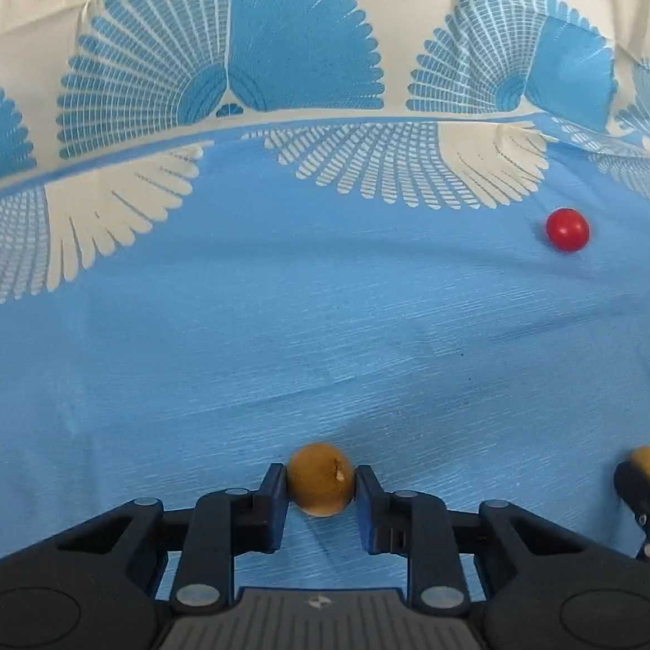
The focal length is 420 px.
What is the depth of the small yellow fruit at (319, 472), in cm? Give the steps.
True size ≈ 2.6 cm
Endpoints: (317, 442), (323, 516)
Size in the image = √((323 − 317)² + (516 − 442)²) = 74 px
Distance from the camera = focal length × true size ÷ size in the image = 420 × 2.6 ÷ 74 = 14.8 cm
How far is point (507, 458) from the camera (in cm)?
16.6
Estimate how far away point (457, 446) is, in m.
0.170
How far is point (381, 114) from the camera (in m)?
0.301
